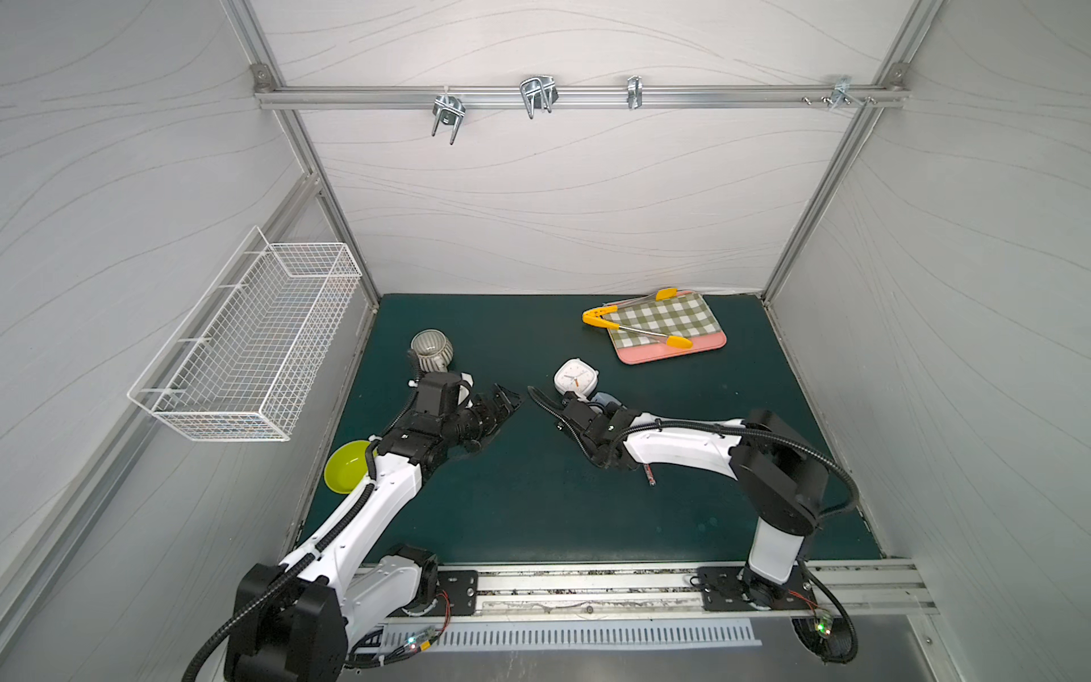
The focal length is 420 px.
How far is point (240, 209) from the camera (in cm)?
75.4
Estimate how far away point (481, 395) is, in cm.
73.5
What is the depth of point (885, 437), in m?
0.669
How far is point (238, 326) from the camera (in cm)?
69.4
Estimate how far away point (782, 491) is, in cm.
47.2
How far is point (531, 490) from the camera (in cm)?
87.3
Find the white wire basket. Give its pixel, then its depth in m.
(248, 360), 0.696 m
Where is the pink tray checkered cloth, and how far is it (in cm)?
(649, 329), 115.8 cm
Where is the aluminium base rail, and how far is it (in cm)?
(892, 587), 77.4 cm
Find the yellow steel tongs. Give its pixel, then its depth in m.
(595, 316), 1.157 m
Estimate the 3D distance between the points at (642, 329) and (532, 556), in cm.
63.9
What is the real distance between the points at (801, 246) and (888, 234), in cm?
26.9
